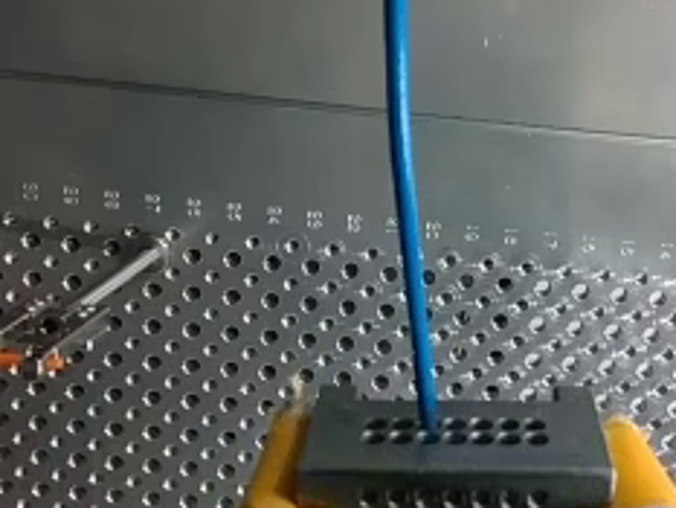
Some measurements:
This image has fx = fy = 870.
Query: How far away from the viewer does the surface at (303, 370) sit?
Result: 466 mm.
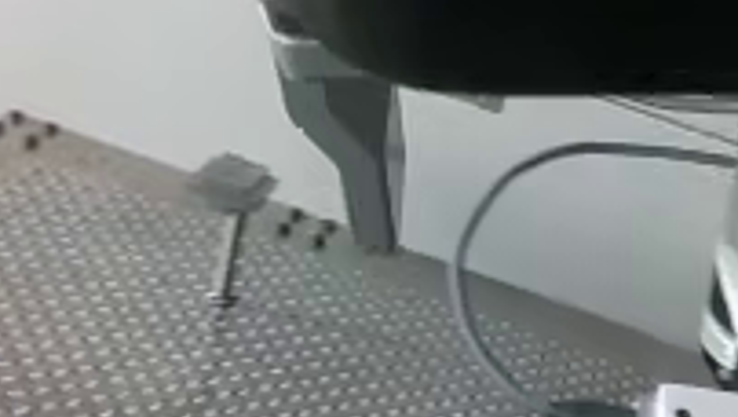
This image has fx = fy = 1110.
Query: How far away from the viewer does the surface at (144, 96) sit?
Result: 1431 mm.
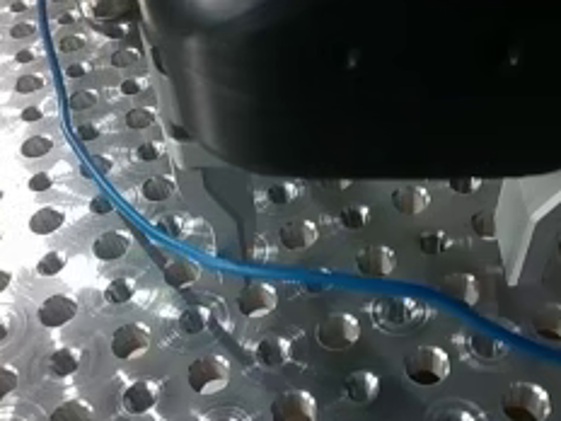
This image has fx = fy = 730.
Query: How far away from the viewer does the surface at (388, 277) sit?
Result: 162 mm.
